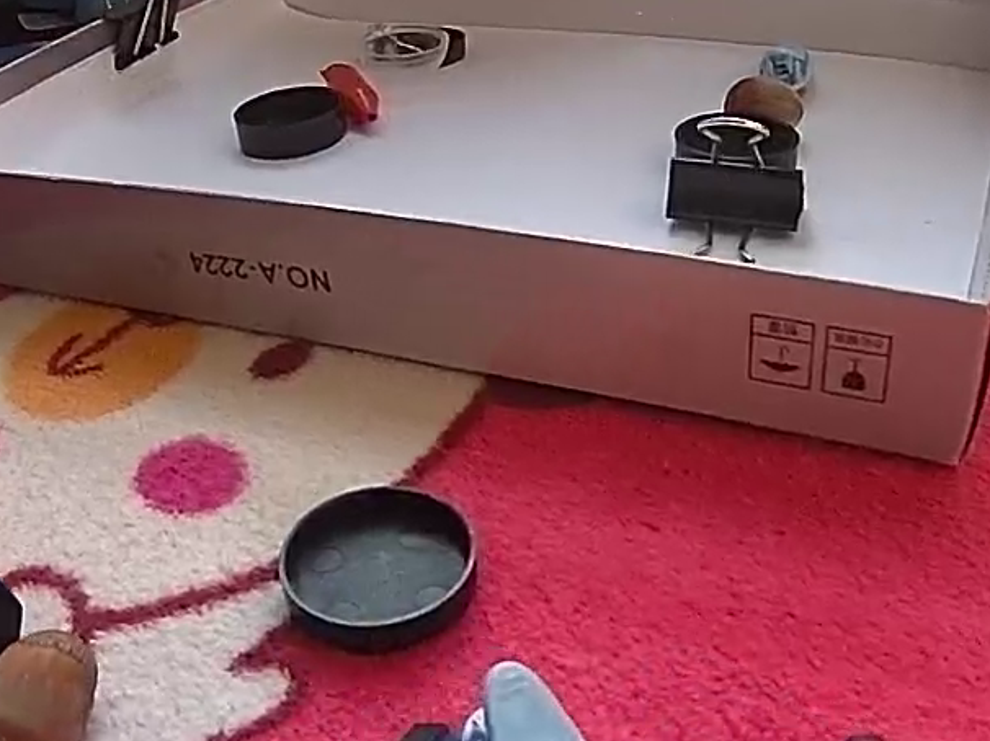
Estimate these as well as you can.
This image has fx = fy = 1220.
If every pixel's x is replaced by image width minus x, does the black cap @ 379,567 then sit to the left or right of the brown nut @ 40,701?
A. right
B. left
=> B. left
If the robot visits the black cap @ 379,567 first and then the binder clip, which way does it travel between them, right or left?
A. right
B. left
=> A. right
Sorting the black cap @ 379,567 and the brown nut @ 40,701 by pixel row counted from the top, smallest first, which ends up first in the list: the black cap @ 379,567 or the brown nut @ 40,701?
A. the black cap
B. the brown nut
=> A. the black cap
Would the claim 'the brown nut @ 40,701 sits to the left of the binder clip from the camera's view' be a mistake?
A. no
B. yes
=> A. no
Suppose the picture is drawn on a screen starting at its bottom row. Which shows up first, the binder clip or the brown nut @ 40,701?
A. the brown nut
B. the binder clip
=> A. the brown nut
